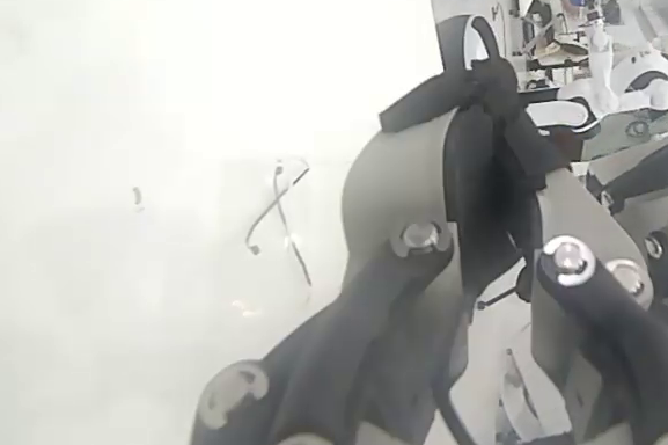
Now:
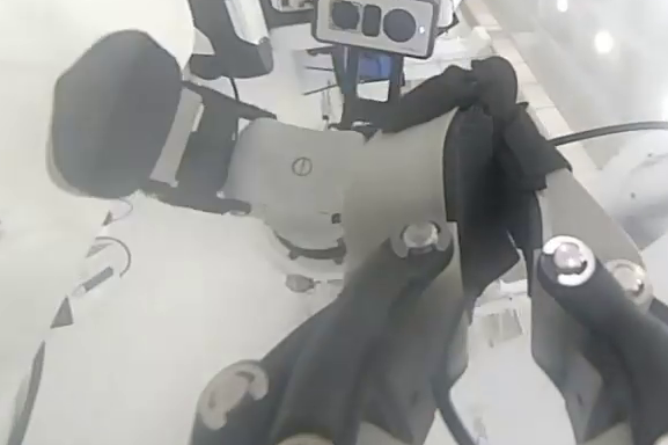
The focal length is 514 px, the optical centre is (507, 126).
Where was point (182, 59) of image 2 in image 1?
hidden
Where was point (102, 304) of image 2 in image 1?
hidden
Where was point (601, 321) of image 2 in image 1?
on the gripper
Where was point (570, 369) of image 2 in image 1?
on the gripper
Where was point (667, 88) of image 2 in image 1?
out of view
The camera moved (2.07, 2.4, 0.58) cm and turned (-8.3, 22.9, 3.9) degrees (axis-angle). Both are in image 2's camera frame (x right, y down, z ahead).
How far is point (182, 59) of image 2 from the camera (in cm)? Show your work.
In image 1: hidden, so can't triangulate
Depth by eye ~ 59.9 cm
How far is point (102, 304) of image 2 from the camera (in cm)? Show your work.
In image 1: hidden, so can't triangulate
Depth by eye ~ 150.3 cm
